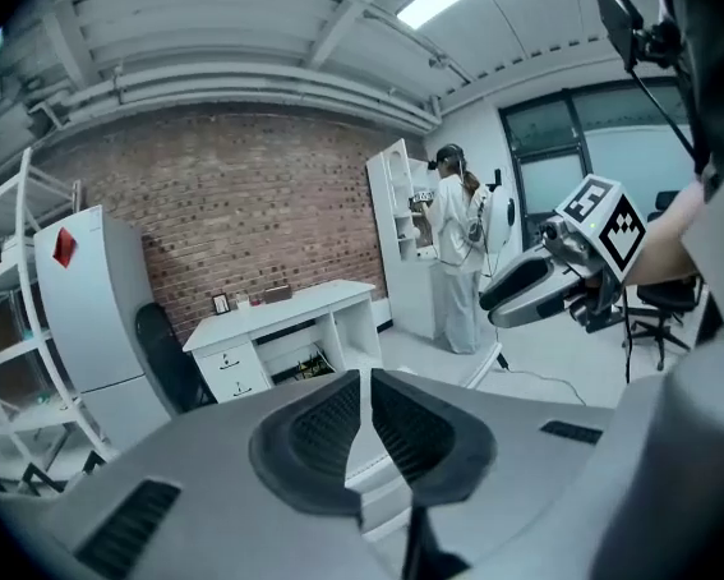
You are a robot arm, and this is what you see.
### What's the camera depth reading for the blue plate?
No blue plate in view, so I can't say.

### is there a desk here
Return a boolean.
True

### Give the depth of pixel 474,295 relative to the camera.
The camera is 1.36m from pixel 474,295.

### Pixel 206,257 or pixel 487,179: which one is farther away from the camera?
Pixel 487,179 is further away.

